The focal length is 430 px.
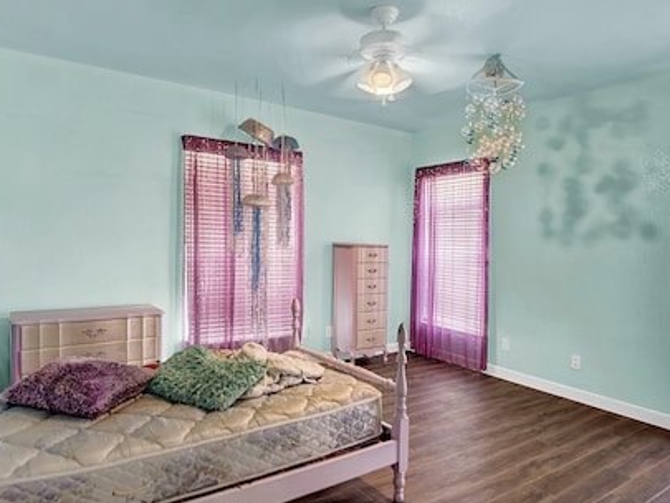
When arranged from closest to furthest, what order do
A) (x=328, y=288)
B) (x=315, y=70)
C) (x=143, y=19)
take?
1. (x=143, y=19)
2. (x=315, y=70)
3. (x=328, y=288)

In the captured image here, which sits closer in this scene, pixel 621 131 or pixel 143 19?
pixel 143 19

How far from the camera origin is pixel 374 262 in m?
4.57

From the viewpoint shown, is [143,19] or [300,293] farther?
[300,293]

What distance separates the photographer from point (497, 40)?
2.81 metres

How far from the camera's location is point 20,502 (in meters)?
1.38

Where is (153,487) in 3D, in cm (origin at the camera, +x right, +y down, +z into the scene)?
(-72, 92, 163)

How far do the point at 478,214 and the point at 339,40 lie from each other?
8.39 feet

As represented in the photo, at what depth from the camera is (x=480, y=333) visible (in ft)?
15.2

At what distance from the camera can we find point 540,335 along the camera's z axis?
13.8 ft

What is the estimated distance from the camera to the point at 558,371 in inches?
160

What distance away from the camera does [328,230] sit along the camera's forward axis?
4.66m

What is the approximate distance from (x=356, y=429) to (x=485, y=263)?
2823mm

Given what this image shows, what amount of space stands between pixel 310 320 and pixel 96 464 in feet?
10.2

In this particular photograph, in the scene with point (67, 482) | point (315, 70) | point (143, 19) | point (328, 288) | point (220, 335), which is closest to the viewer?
point (67, 482)

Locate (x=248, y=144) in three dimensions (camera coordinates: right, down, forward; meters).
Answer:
(-0.82, -1.00, 3.96)

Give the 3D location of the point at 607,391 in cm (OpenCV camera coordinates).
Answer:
(220, 114, 375)

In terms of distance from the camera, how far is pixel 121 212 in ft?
11.1

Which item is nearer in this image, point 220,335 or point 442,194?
point 220,335

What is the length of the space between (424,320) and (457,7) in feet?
11.6

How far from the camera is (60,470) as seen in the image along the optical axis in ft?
4.81

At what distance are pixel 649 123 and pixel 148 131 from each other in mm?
3938

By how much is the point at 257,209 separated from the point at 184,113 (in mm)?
1057
